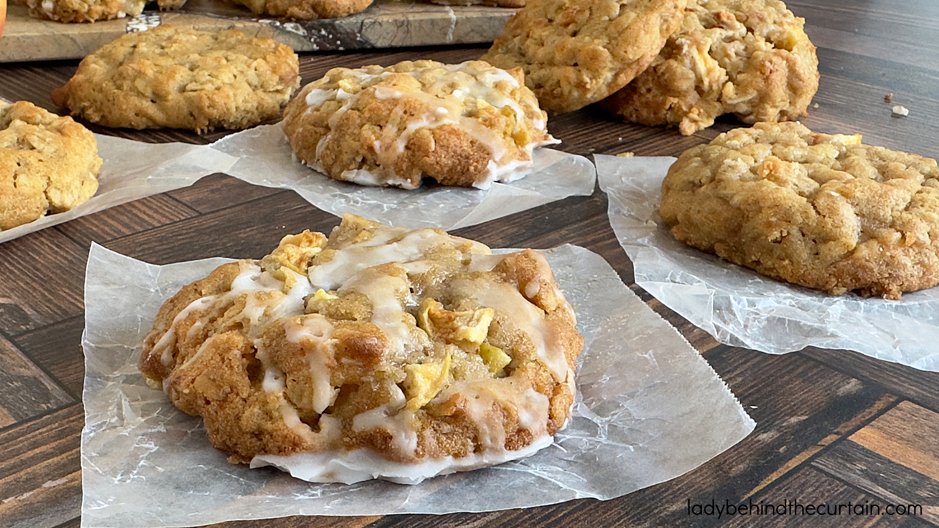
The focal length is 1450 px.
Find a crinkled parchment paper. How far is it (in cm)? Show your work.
Position in the image: (400, 203)
Edge pixels: (228, 172), (592, 192)
Apparent size = sqrt((592 - 228)^2 + (192 - 172)^2) = 365 px
Physical size: about 10.7 cm
Distance from the camera = focal length * physical size / apparent size = 1450 * 10.7 / 365 = 42.5 cm
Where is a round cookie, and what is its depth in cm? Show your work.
Position in the image: (369, 354)
Edge pixels: (140, 358), (579, 350)
Apparent size = sqrt((579 - 140)^2 + (358 - 350)^2) = 439 px
Physical size: about 9.1 cm
Distance from the camera = focal length * physical size / apparent size = 1450 * 9.1 / 439 = 30.1 cm
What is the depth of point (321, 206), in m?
0.411
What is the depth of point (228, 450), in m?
0.297
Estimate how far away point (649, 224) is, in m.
0.404
